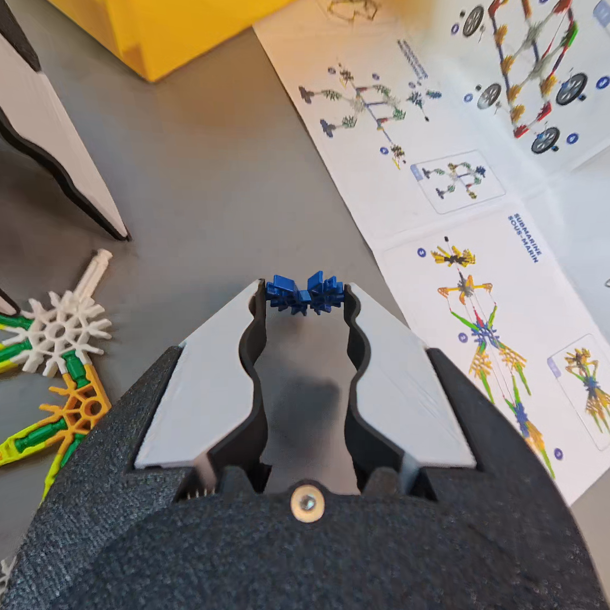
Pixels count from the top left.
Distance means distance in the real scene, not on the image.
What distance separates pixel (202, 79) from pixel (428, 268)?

I'd say 0.195 metres.

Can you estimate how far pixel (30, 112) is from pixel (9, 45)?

Somewhere around 0.020 metres.

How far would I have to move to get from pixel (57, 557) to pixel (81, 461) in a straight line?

I'd say 0.018 metres.

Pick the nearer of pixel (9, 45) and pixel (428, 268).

pixel (9, 45)

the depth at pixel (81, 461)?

Pixel (81, 461) sits about 0.061 metres away.

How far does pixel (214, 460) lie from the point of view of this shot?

Its depth is about 0.063 metres.

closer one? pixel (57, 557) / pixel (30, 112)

Closer: pixel (57, 557)

